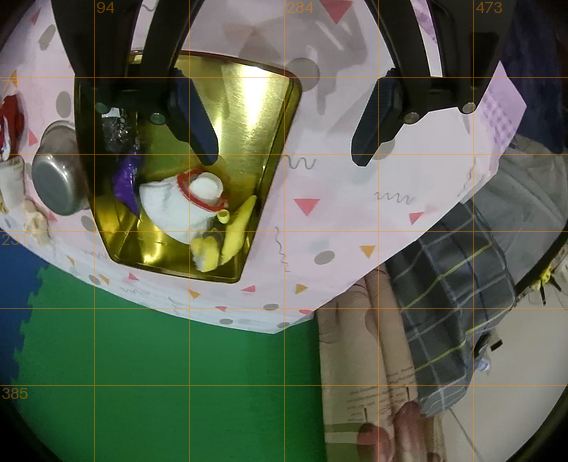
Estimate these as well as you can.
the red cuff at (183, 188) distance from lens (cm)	17
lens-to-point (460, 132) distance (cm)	19
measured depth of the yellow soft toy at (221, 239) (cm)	20
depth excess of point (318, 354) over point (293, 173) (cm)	36
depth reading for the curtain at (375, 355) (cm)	35
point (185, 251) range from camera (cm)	27
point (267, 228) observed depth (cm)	26
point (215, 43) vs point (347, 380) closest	point (215, 43)
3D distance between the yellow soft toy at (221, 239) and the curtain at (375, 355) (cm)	38
